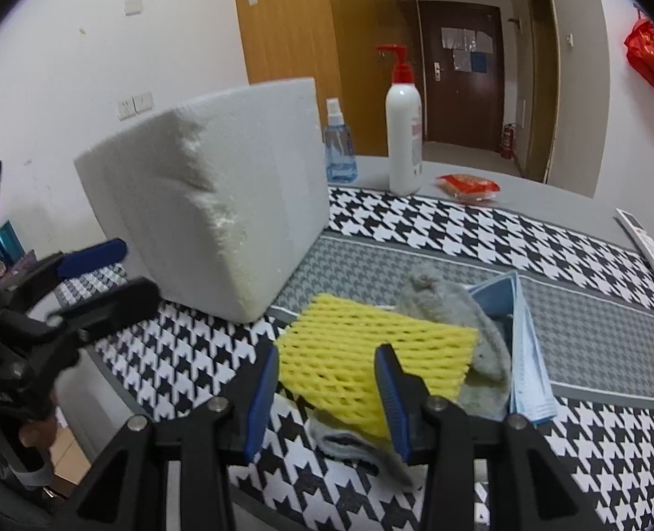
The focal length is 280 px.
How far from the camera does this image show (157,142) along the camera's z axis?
4.80 inches

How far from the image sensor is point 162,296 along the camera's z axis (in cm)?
23.4

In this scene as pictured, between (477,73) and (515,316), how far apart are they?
3772 millimetres

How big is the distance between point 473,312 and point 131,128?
8.90 inches

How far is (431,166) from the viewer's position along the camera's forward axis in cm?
43.8

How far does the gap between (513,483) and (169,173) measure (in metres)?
0.194

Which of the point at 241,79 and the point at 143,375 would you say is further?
the point at 241,79

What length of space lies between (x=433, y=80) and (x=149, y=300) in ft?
12.708

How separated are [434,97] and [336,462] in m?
3.883

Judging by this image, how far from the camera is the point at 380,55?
1.547m

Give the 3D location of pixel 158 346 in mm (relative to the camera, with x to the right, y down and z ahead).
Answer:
(-140, 66, 196)

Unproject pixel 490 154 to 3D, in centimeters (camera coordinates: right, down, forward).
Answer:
(204.1, -141.0, 288.8)

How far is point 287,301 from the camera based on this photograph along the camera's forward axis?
0.222m

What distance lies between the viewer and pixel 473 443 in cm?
6.0

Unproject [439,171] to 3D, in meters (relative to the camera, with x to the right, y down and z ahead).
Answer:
(0.184, -0.156, 0.418)

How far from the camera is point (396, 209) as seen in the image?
1.063 feet

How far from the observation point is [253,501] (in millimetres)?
103

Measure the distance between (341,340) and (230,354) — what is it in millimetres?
87

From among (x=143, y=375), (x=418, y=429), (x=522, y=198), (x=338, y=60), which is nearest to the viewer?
(x=418, y=429)

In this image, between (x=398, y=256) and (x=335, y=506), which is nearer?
(x=335, y=506)

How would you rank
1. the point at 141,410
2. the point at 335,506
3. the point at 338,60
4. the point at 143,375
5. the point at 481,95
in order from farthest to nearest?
the point at 481,95
the point at 338,60
the point at 143,375
the point at 141,410
the point at 335,506

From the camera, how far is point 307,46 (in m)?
1.111

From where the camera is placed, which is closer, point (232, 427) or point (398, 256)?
point (232, 427)
